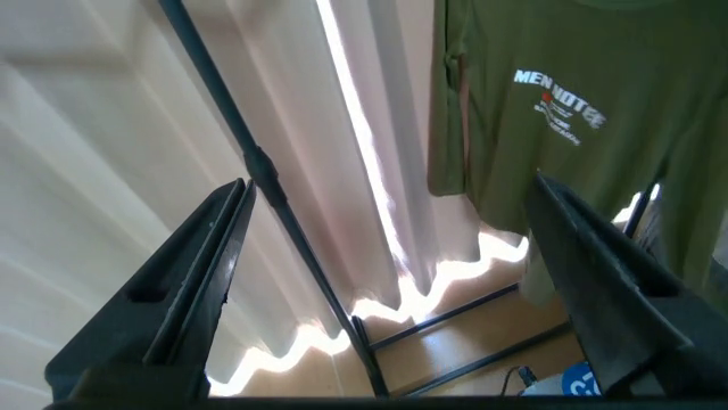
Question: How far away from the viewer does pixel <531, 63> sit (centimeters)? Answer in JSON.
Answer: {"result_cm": 51}

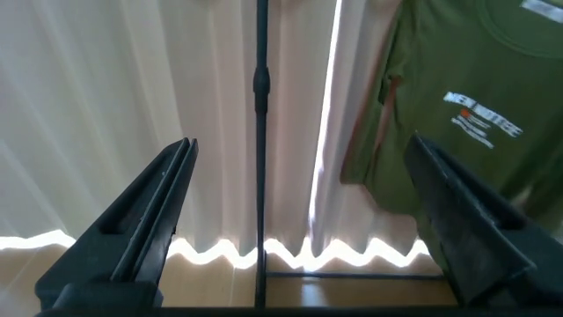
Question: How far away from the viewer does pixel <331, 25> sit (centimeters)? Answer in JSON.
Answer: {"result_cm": 62}

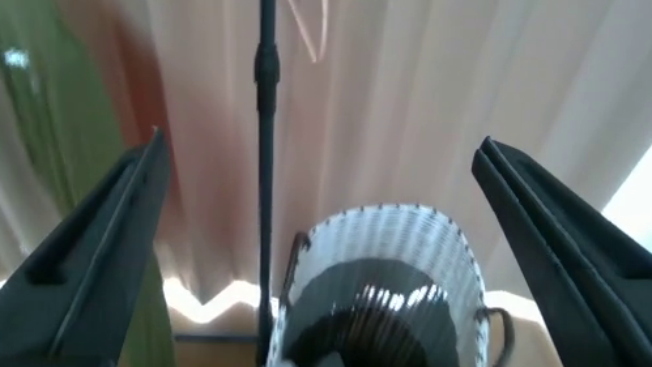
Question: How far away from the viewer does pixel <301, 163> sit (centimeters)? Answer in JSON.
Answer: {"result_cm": 91}

